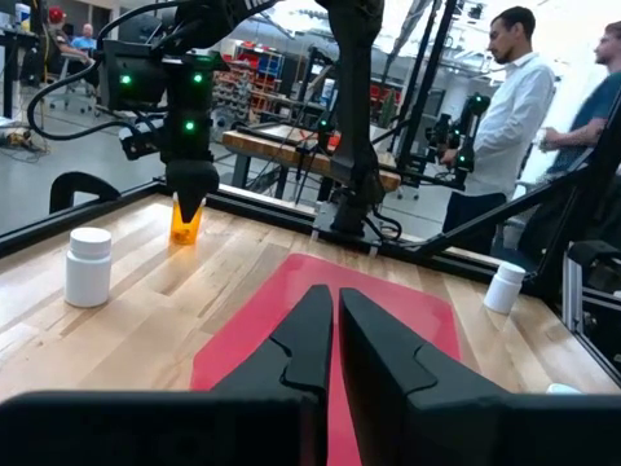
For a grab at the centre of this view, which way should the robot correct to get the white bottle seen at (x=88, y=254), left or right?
left
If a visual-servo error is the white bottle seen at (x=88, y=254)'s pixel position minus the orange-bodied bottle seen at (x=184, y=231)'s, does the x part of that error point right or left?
left
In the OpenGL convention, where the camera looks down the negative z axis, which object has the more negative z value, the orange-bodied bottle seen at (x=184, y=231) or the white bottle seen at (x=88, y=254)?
the orange-bodied bottle
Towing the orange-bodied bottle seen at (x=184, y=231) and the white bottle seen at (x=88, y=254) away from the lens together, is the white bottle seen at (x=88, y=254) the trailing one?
yes
